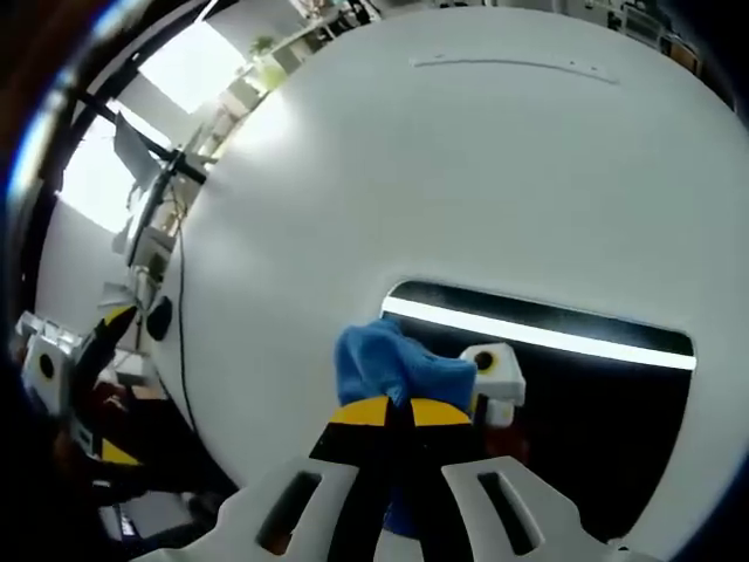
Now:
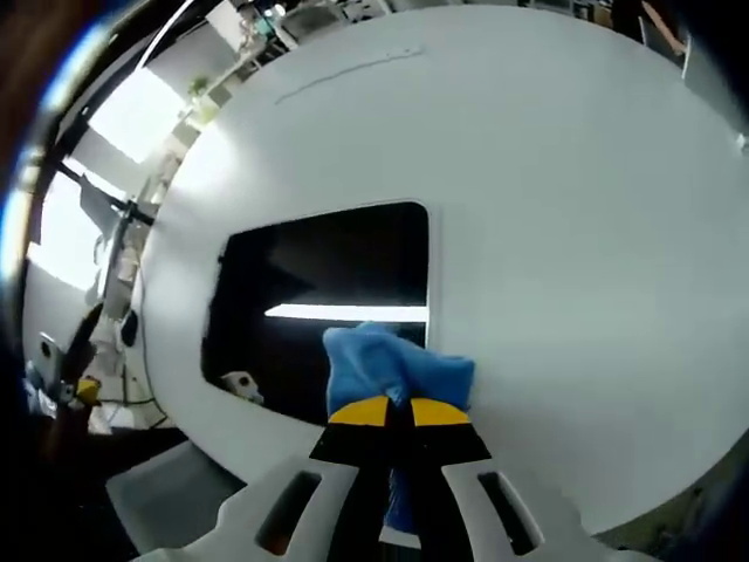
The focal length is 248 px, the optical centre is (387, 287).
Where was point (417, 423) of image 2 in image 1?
on the gripper
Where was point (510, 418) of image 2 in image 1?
out of view
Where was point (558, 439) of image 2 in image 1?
out of view
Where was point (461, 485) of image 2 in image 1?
on the gripper
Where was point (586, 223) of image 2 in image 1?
out of view
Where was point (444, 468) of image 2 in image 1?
on the gripper
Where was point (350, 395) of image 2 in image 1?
on the gripper
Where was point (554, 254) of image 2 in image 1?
out of view
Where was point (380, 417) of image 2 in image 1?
on the gripper
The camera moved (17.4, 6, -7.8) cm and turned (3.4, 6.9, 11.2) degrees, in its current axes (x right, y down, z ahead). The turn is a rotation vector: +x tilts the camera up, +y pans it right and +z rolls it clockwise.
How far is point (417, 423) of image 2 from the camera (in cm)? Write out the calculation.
Match in image 1: it moves with the camera, so can't triangulate
Depth ≈ 8.3 cm
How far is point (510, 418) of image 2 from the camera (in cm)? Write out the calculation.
Match in image 1: out of view, so can't triangulate
Depth ≈ 11.2 cm
